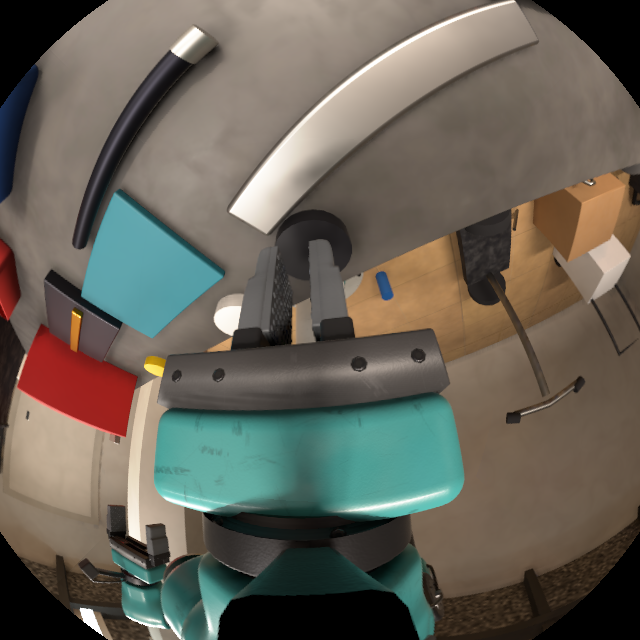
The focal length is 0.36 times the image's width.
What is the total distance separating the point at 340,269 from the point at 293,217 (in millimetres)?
50

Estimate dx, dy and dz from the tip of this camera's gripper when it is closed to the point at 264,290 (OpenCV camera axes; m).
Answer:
(-0.012, 0.016, -0.034)

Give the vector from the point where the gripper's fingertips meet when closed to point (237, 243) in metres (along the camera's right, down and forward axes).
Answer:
(-0.048, -0.026, 0.025)

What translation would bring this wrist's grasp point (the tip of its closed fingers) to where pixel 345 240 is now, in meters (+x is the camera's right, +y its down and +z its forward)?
(0.028, -0.022, 0.014)

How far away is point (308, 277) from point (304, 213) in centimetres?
4.8

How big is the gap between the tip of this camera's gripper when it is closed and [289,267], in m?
0.03

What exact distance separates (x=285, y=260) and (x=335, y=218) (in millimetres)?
44

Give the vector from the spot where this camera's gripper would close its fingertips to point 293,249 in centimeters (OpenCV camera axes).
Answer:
(-0.6, -1.7, 1.7)

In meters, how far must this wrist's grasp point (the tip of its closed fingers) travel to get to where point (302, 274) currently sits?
0.04

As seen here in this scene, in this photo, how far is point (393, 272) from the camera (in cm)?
124.7

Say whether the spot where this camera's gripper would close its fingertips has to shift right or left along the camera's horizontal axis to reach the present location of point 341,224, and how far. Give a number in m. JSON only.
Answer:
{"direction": "right", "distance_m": 0.025}

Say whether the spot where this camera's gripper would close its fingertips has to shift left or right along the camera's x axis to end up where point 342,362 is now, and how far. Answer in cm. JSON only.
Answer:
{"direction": "right", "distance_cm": 1.8}

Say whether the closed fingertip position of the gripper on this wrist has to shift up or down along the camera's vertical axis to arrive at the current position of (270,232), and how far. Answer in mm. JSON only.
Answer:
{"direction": "up", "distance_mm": 28}

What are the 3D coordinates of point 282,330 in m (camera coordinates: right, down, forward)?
(-0.017, 0.005, 0.104)

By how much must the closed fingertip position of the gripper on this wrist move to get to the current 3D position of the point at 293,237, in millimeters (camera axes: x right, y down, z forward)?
(-5, -23, 10)

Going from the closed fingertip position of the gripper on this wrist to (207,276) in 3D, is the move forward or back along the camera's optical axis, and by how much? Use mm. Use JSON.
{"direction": "forward", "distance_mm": 37}

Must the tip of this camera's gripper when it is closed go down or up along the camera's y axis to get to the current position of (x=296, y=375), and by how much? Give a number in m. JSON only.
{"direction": "down", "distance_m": 0.044}

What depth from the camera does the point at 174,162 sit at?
95mm

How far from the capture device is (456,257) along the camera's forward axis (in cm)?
115.1

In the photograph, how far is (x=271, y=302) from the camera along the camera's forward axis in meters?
0.09
